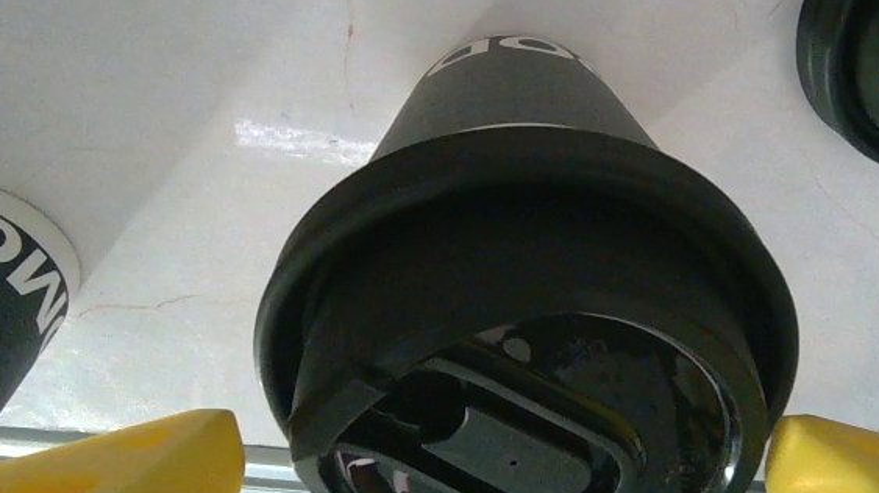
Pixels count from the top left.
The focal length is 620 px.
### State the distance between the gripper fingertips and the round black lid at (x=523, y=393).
about 1.7 centimetres

